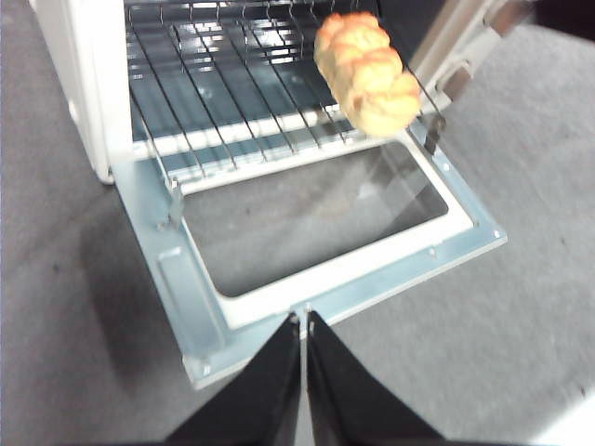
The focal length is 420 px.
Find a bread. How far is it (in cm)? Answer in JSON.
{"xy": [360, 67], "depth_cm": 31.4}
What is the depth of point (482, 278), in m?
0.404
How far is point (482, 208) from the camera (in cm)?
39.3
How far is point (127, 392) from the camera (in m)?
0.267
